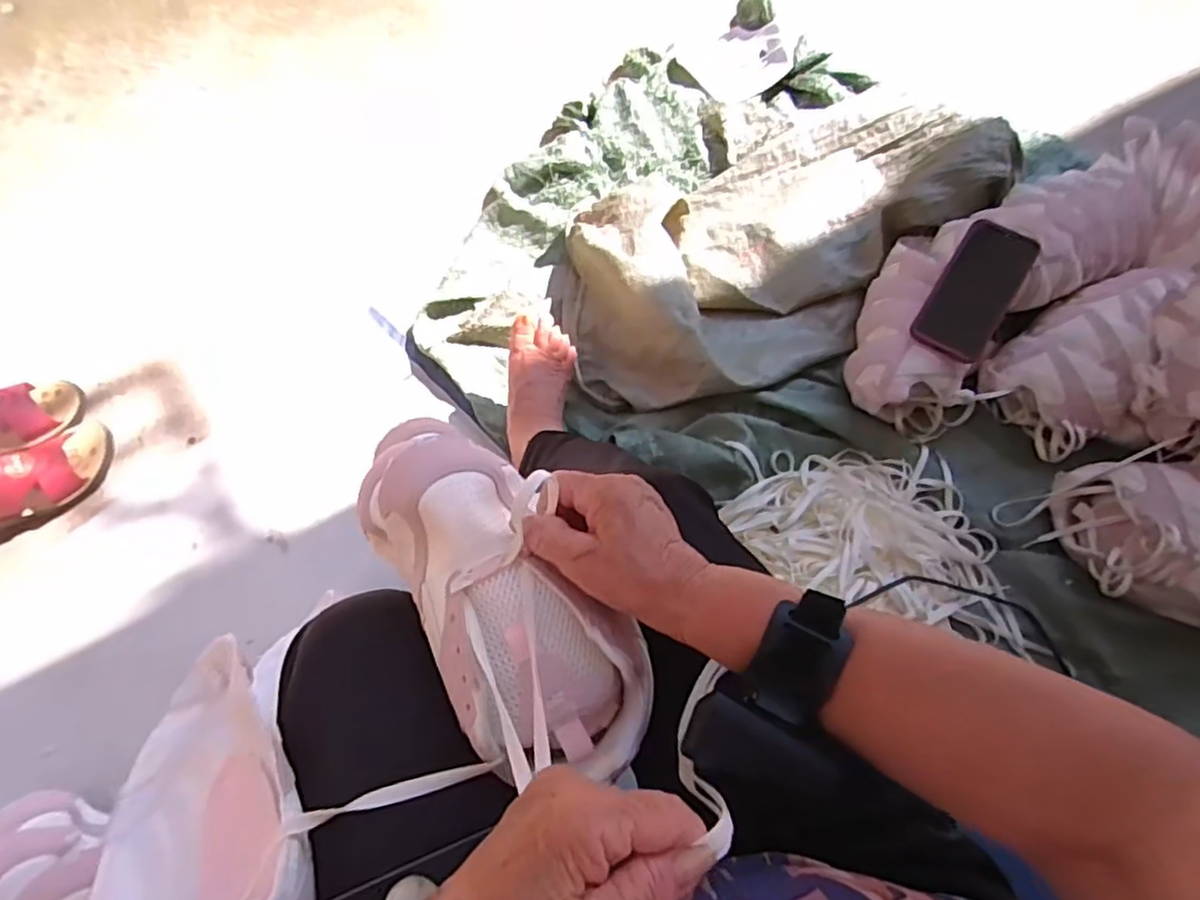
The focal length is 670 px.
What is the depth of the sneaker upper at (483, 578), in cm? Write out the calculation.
Edges: (421, 418), (601, 780)
Actual size ≈ 22.6 cm
Apparent size = √((601 − 421)² + (780 − 418)²) = 404 px
Depth = focal length × actual size / apparent size = 670 × 22.6 / 404 = 37.5 cm
